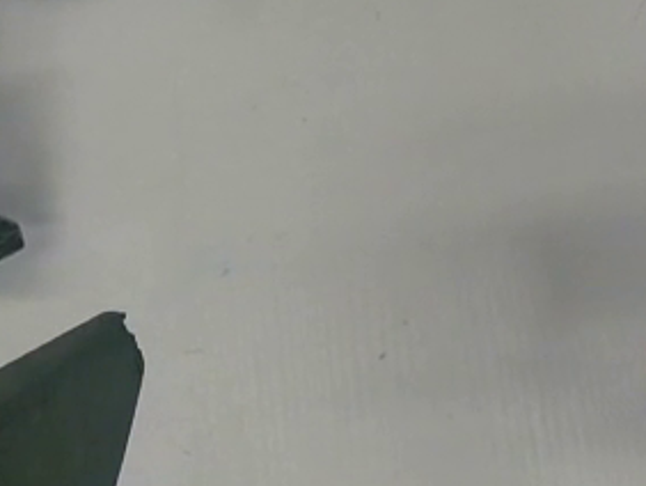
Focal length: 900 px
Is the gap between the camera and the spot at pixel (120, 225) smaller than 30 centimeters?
No.
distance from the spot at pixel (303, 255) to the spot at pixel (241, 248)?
About 2.9 centimeters, straight-line.
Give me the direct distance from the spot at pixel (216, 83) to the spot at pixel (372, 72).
Somewhere around 7.1 centimeters.
